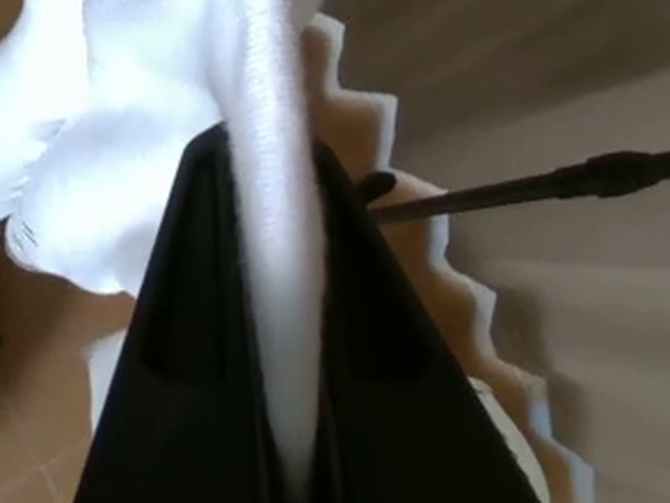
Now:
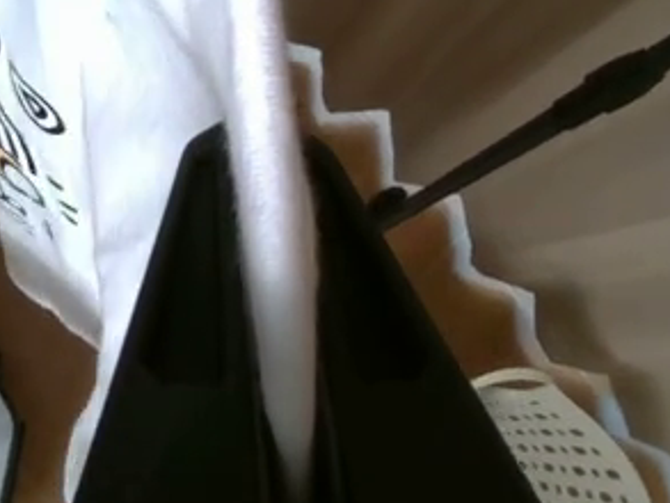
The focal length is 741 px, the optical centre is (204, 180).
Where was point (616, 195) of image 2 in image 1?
[592, 232]
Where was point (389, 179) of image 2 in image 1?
[384, 163]
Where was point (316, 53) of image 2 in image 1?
[340, 27]
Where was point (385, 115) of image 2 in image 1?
[393, 100]
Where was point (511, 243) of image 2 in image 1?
[488, 251]
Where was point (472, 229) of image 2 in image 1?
[452, 226]
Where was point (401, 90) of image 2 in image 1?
[414, 81]
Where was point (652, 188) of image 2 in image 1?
[627, 236]
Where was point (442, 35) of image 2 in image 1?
[466, 43]
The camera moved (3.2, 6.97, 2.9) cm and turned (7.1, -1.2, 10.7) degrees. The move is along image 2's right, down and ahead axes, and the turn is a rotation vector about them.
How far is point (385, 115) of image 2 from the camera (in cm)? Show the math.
Match in image 1: (393, 100)
Lens distortion: small
Corrected for the turn = (393, 100) rotated by (-7.1, 1.2, -10.7) degrees = (398, 156)
Disparity in y = 156 − 115 = 41 px
Pixels from centre = 156 − 180 = -24 px
Depth = (focal length × move down − pixels from centre × move ahead) / disparity = (741 × 6.97 − (-24) × 2.9) / 41 = (5164.77 − (-69.6)) / 41 = 5234.37 / 41 = 127.7 cm
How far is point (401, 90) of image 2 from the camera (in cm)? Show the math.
Match in image 1: (414, 81)
Lens distortion: small
Corrected for the turn = (414, 81) rotated by (-7.1, 1.2, -10.7) degrees = (415, 134)
Disparity in y = 134 − 90 = 44 px
Pixels from centre = 134 − 180 = -46 px
Depth = (focal length × move down − pixels from centre × move ahead) / disparity = (741 × 6.97 − (-46) × 2.9) / 44 = (5164.77 − (-133.4)) / 44 = 5298.17 / 44 = 120.4 cm
